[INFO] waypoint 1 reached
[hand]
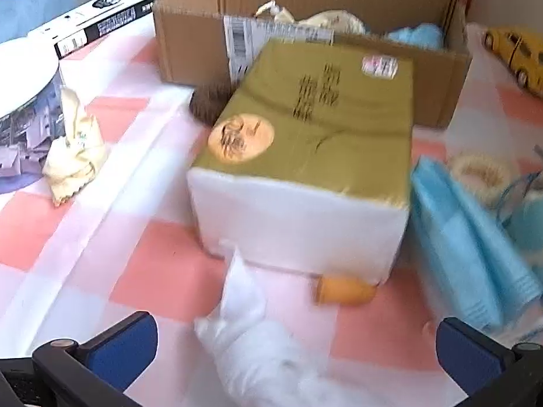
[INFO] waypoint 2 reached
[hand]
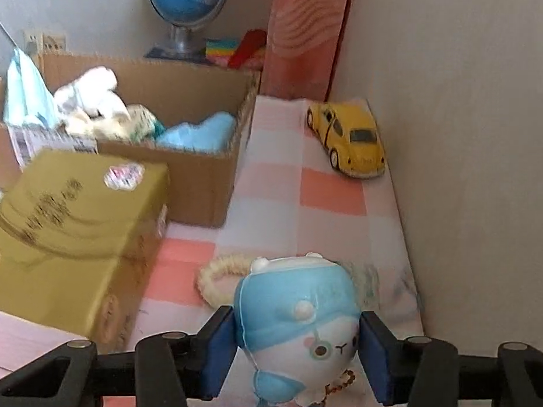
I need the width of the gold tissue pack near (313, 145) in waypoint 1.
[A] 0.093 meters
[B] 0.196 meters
[A] 0.093 meters
